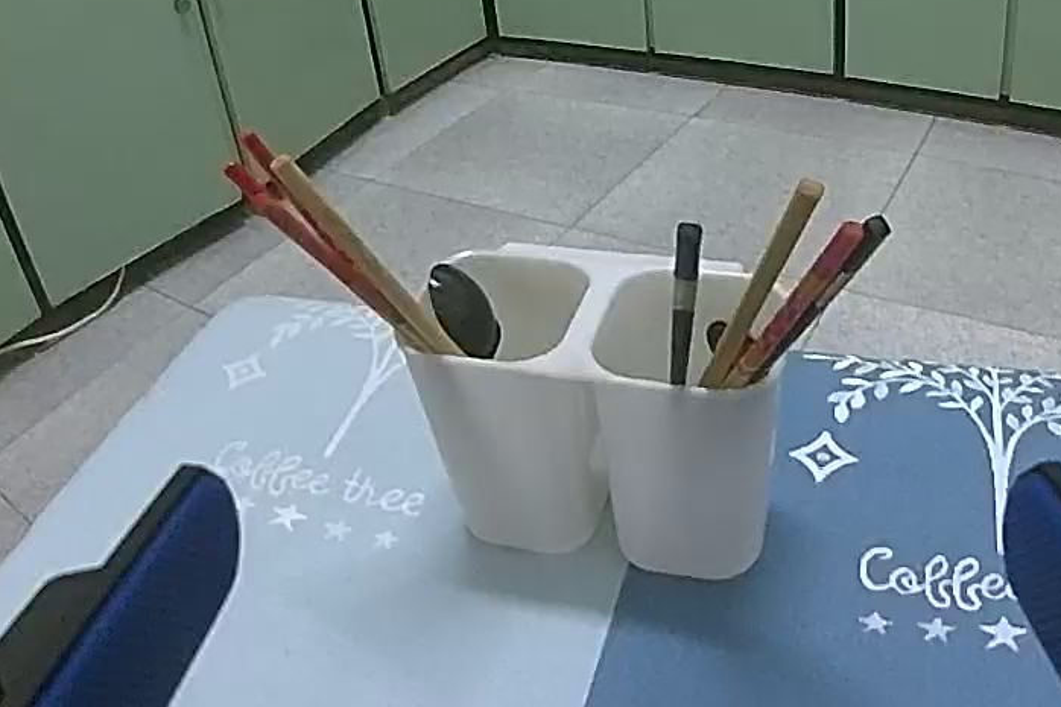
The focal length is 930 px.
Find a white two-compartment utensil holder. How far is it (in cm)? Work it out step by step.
Position in the image: (572, 420)
Endpoints: (417, 389), (776, 427)
Size in pixels = √((776 − 417)² + (427 − 389)²) = 361 px
True size ≈ 14.2 cm
Depth = focal length × true size ÷ size in pixels = 930 × 14.2 ÷ 361 = 36.6 cm
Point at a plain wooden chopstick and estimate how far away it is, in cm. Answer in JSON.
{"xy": [774, 248], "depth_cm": 26.2}
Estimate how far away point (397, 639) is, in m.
0.37
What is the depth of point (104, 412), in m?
1.27
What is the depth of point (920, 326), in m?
1.31
